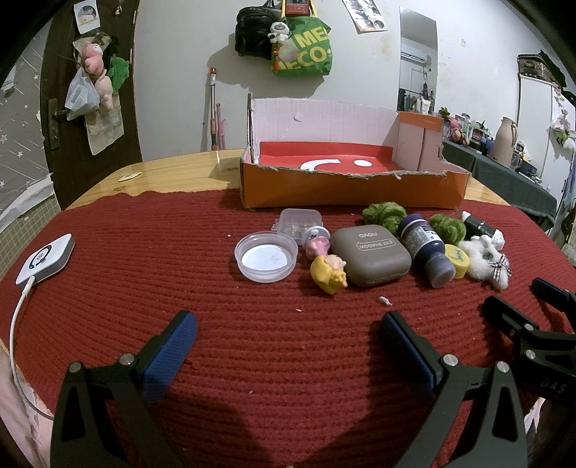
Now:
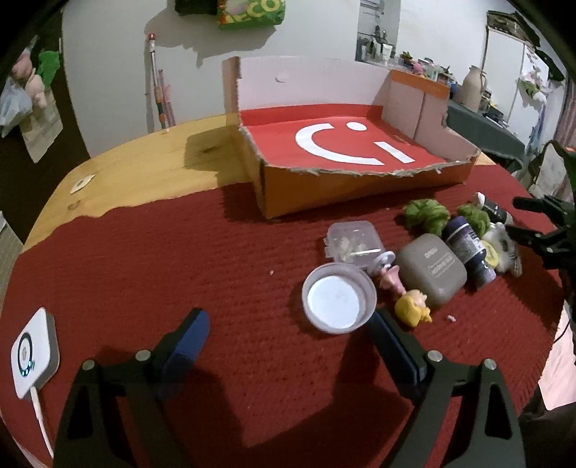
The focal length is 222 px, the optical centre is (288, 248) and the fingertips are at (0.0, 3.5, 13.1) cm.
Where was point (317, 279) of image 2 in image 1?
[257, 244]
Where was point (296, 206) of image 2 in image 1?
[266, 199]
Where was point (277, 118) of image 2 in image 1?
[291, 151]
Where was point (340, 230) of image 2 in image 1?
[292, 215]
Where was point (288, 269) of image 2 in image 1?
[242, 236]
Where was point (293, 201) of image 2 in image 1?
[264, 194]
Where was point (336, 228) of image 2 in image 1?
[287, 212]
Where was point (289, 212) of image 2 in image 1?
[264, 206]
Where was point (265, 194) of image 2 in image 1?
[244, 187]
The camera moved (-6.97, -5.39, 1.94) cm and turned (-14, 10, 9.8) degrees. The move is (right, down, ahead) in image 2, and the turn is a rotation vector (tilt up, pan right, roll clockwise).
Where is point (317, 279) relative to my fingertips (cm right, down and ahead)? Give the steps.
In image 1: (257, 244)
Lens distortion: small
With the camera's turn undone = (257, 244) rotated by (14, -10, -9.8) degrees = (209, 197)
Disparity in x = 209 − 317 = -108 px
Pixels from centre = 209 − 288 = -79 px
Depth = (focal length × move right − pixels from centre × move ahead) / disparity = (222 × (-6.97) − (-79) × 1.94) / (-108) = (-1547.34 − (-153.26)) / (-108) = -1394.08 / (-108) = 12.9 cm
Right of the camera = (x − centre x) × depth / focal length = (317 − 288) × 12.9 / 222 = 1.7 cm
Down from the camera = (y − centre y) × depth / focal length = (279 − 248) × 12.9 / 222 = 1.8 cm
From the fingertips = (right, down, depth) − fingertips = (1.7, 1.8, 12.9) − (0.0, 3.5, 13.1) = (1.7, -1.7, -0.2) cm
Between the fingers? maybe
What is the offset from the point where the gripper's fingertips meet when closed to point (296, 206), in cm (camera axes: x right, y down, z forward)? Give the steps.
In image 1: (266, 199)
Lens distortion: small
With the camera's turn undone = (266, 199) rotated by (14, -10, -9.8) degrees = (208, 143)
Disparity in x = 208 − 296 = -88 px
Pixels from centre = 208 − 288 = -80 px
Depth = (focal length × move right − pixels from centre × move ahead) / disparity = (222 × (-6.97) − (-80) × 1.94) / (-88) = (-1547.34 − (-155.2)) / (-88) = -1392.14 / (-88) = 15.8 cm
Right of the camera = (x − centre x) × depth / focal length = (296 − 288) × 15.8 / 222 = 0.6 cm
Down from the camera = (y − centre y) × depth / focal length = (206 − 248) × 15.8 / 222 = -3.0 cm
From the fingertips = (right, down, depth) − fingertips = (0.6, -3.0, 15.8) − (0.0, 3.5, 13.1) = (0.6, -6.5, 2.7) cm
Between the fingers? no
